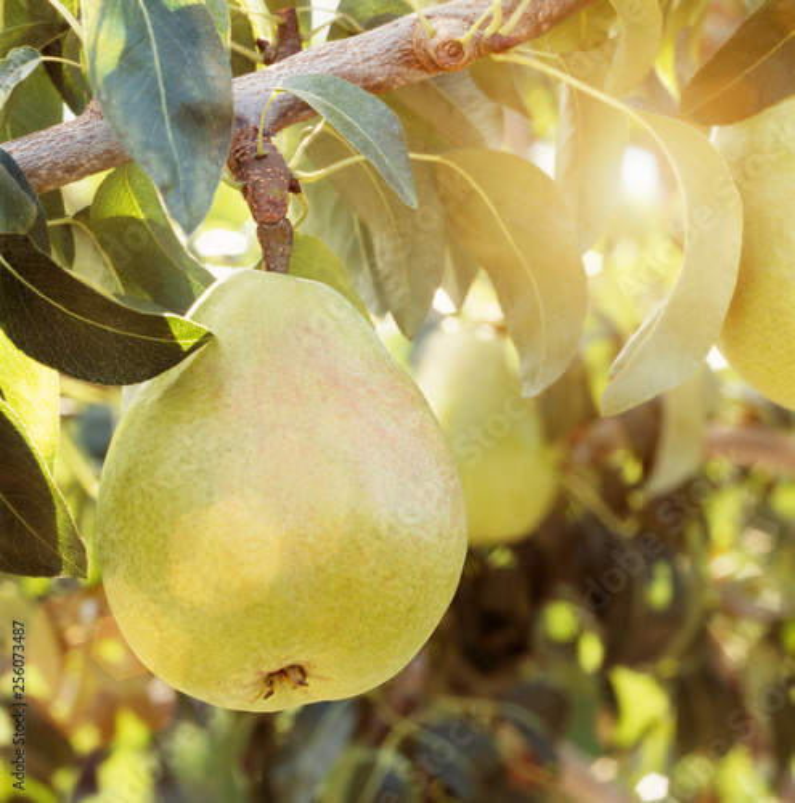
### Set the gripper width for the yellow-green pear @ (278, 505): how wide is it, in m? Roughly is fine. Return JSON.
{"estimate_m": 0.07}

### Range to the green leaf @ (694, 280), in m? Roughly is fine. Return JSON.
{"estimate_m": 0.34}

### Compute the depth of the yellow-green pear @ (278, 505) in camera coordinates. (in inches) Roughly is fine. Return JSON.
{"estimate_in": 12}

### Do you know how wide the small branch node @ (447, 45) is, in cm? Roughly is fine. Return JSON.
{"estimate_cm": 1}

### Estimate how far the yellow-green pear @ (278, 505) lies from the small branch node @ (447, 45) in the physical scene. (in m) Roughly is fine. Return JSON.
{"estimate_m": 0.11}

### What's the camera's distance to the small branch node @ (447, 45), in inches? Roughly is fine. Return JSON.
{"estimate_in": 13}

